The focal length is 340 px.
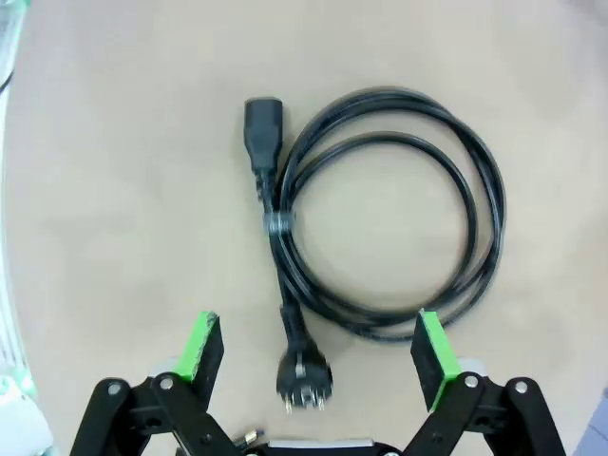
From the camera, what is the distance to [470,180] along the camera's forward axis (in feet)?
0.686

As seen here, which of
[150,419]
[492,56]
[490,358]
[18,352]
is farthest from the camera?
[18,352]

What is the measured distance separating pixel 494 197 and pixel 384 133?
8.5 centimetres

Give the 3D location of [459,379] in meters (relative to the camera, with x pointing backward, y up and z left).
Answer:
(-0.091, -0.043, -0.047)

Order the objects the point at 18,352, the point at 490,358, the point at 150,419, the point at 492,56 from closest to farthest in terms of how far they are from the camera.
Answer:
the point at 150,419 → the point at 492,56 → the point at 490,358 → the point at 18,352

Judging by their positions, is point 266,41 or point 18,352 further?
point 18,352

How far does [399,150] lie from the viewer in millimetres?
208

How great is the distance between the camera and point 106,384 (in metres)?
0.085

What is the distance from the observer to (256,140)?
19.0cm

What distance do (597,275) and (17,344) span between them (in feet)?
1.805

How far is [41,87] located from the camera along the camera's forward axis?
20.6 centimetres

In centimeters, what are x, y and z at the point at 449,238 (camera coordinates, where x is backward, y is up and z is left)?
(-21.6, -0.1, -9.6)

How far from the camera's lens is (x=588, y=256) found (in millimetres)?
214

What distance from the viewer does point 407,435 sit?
242 millimetres

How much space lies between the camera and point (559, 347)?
0.227m

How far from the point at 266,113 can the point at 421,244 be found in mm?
128

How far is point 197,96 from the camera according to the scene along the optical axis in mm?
206

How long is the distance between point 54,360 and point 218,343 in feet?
0.794

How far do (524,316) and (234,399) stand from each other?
0.234m

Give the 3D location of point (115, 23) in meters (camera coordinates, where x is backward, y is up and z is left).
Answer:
(-0.197, 0.163, 0.145)

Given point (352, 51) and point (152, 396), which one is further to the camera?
point (352, 51)

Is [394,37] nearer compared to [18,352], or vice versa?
[394,37]

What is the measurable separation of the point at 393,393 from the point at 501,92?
233 mm
